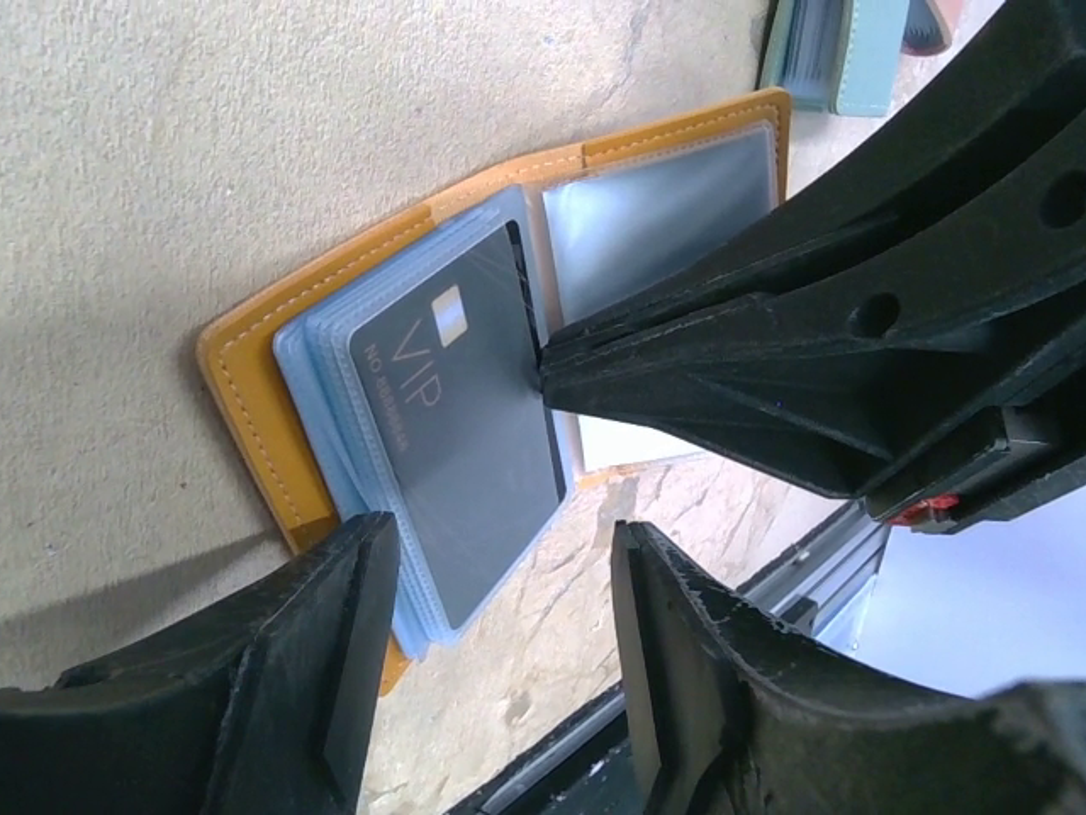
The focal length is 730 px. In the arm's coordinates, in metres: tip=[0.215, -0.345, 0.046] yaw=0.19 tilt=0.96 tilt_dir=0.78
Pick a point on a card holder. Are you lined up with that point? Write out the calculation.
Card holder: pixel (238, 369)
Going straight down, the gripper lands at: (432, 499)
Gap right in the image ≈ -0.037 m
Gap up in the image ≈ 0.038 m
Image right, in the arm's axes = (cos(yaw), sin(yaw)) = (cos(0.19), sin(0.19)) = (0.982, 0.189)
Image up, in the arm's axes = (-sin(yaw), cos(yaw)) = (-0.189, 0.982)
Move = gap right * image right + gap up * image up = -0.037 * (0.982, 0.189) + 0.038 * (-0.189, 0.982) = (-0.044, 0.030) m
Target = tip + move = (0.215, -0.345) + (-0.044, 0.030) = (0.171, -0.315) m
Length of the move = sqrt((-0.044)^2 + 0.030^2) = 0.053 m
Lined up (within 0.02 m)? 0.053 >= 0.02, so no
